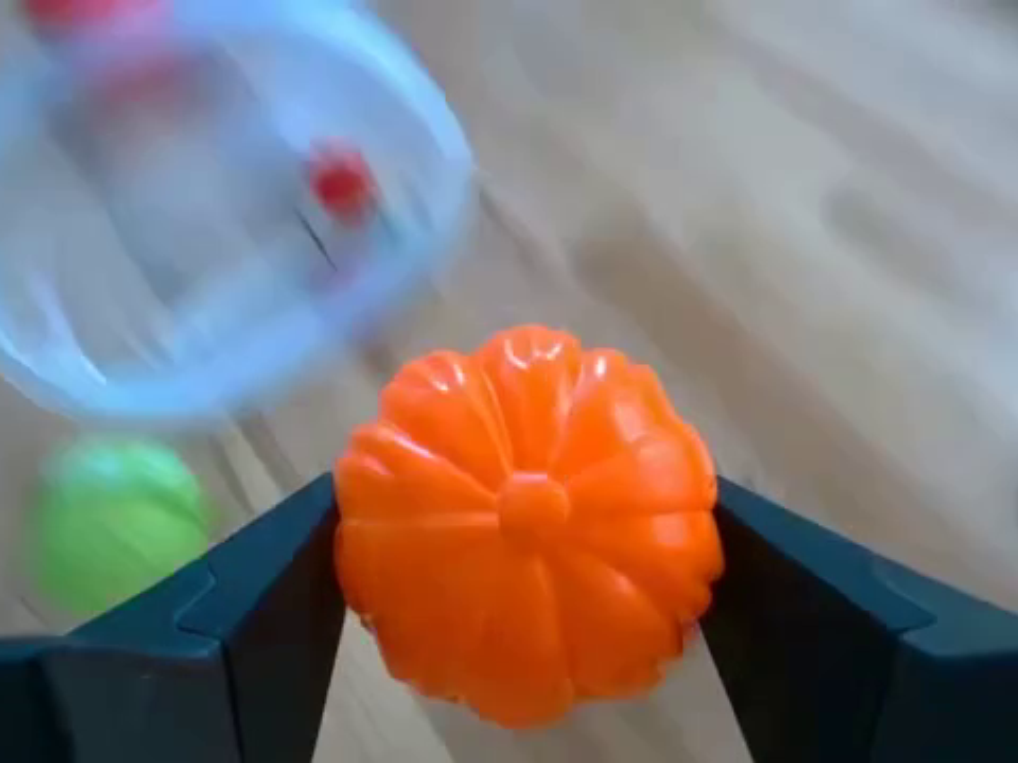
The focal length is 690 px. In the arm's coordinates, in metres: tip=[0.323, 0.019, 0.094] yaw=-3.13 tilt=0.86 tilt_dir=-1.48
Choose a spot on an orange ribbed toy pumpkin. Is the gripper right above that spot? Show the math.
Orange ribbed toy pumpkin: pixel (524, 526)
Going straight down, the gripper lands at: (525, 503)
Error right in the image ≈ -0.001 m
Error up in the image ≈ -0.012 m
Image right, in the arm's axes = (cos(yaw), sin(yaw)) = (cos(-3.13), sin(-3.13)) = (-1.000, -0.012)
Image up, in the arm's axes = (-sin(yaw), cos(yaw)) = (0.012, -1.000)
Move = error right * image right + error up * image up = -0.001 * (-1.000, -0.012) + (-0.012) * (0.012, -1.000) = (0.001, 0.012) m
Target = tip + move = (0.323, 0.019) + (0.001, 0.012) = (0.324, 0.031) m
Length of the move = sqrt(0.001^2 + 0.012^2) = 0.012 m
Lined up (within 0.02 m)? 0.012 < 0.02, so yes
